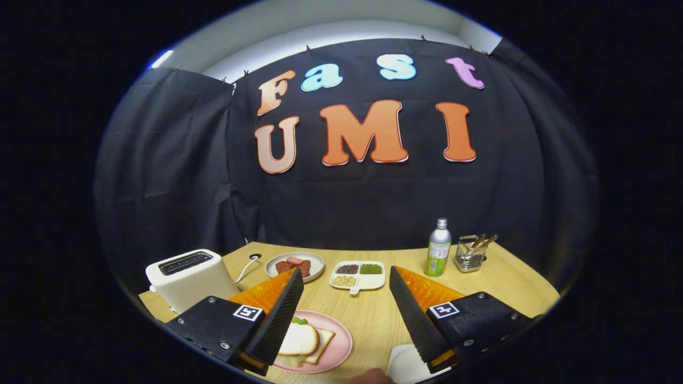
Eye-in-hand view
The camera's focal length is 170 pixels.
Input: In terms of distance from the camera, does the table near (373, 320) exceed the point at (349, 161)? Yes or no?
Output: No
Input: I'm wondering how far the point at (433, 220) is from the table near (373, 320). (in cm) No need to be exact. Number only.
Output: 56
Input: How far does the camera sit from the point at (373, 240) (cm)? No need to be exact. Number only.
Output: 80
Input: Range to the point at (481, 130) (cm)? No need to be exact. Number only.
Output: 57
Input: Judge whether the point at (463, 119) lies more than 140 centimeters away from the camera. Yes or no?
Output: No
